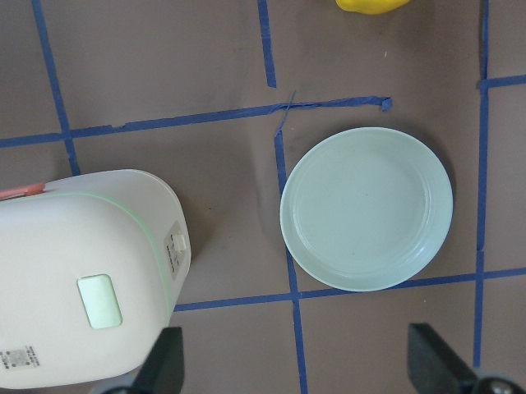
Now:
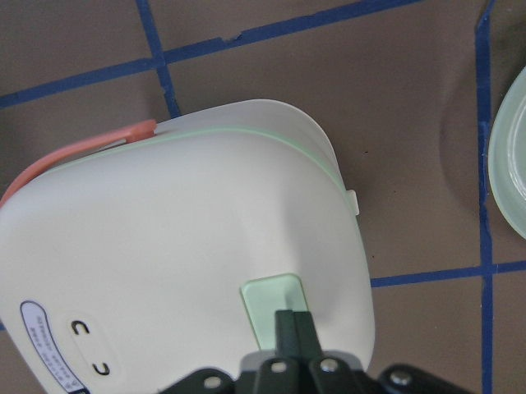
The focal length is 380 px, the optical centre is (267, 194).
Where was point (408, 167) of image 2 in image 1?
[237, 221]
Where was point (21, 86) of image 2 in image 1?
out of view
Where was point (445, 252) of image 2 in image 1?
[265, 282]
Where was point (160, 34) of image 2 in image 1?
[69, 119]
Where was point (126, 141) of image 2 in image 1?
[24, 194]
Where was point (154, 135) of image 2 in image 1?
[42, 192]
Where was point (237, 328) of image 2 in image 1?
[74, 306]
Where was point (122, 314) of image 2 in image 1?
[6, 296]
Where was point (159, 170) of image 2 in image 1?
[36, 214]
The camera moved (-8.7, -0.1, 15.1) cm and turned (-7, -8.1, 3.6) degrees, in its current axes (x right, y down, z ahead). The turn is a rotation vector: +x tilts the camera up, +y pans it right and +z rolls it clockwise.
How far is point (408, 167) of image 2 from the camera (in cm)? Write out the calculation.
In image 1: (237, 221)
Lens distortion: small
With the camera's turn undone = (237, 221) rotated by (7, 8.1, -3.6) degrees = (291, 175)
Disparity in x = 291 - 408 = -117 px
Pixels from centre = 291 - 267 = 24 px
Depth = (focal length · move right - pixels from centre · move ahead) / disparity = (380 · (-8.7) - 24 · 15.1) / (-117) = (-3306 - 362.4) / (-117) = -3668.4 / (-117) = 31.4 cm
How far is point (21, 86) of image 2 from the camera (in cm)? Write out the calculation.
In image 1: out of view, so can't triangulate
Estimated depth ≈ 32.9 cm
